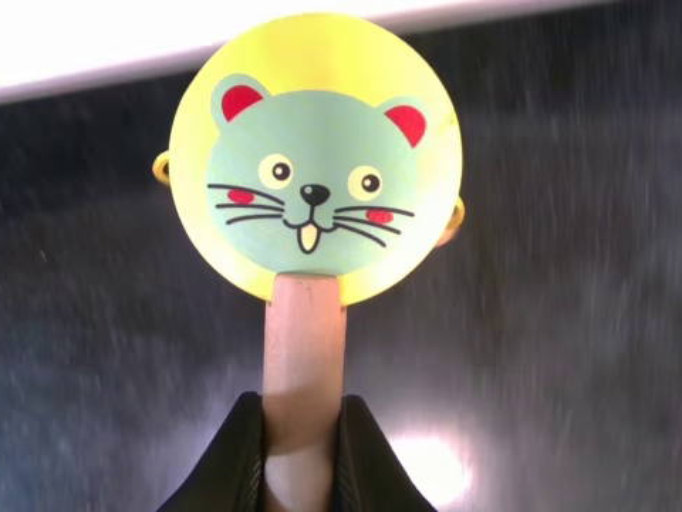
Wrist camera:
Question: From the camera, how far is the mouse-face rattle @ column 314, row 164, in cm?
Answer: 8.1 centimetres

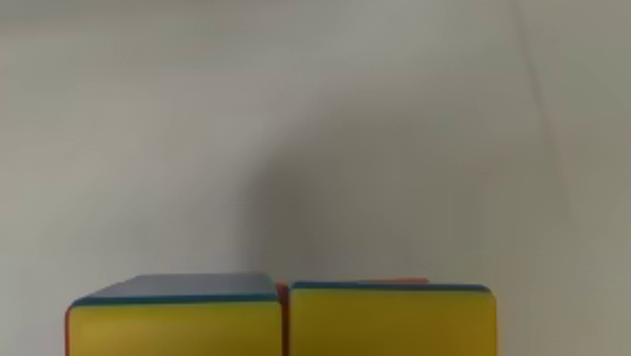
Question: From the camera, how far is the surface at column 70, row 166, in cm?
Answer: 19.6 centimetres

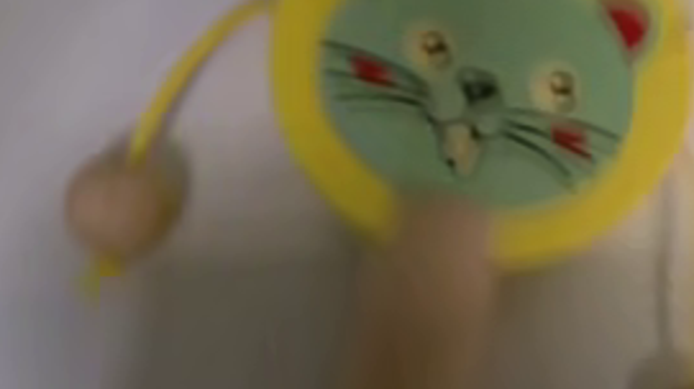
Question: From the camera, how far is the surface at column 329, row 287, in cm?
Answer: 10.6 centimetres

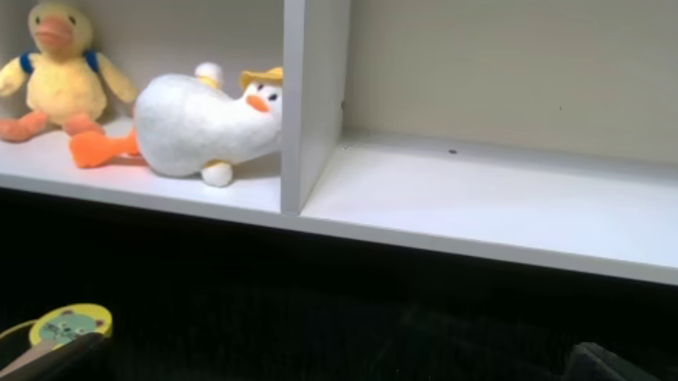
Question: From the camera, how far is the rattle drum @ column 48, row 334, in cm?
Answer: 31.8 centimetres

